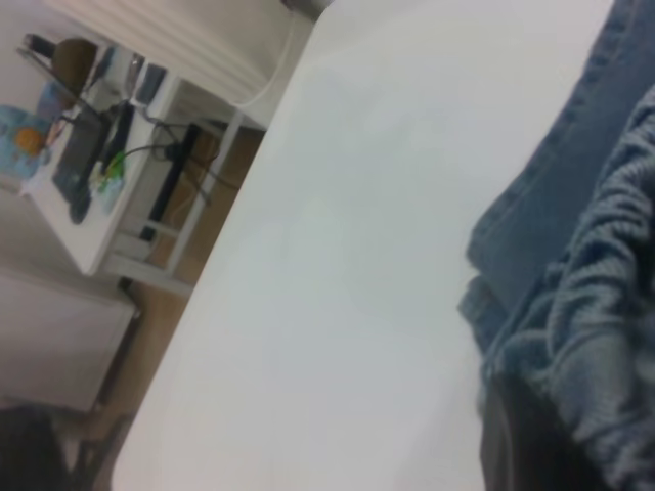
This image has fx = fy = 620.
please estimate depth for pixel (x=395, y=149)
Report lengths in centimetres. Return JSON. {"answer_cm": 50}
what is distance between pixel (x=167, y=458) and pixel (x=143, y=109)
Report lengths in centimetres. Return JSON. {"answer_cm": 115}
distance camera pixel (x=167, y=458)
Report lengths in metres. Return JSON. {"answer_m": 0.63}
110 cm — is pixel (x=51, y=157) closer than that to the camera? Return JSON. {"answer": false}
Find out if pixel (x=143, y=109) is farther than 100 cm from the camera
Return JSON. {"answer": true}
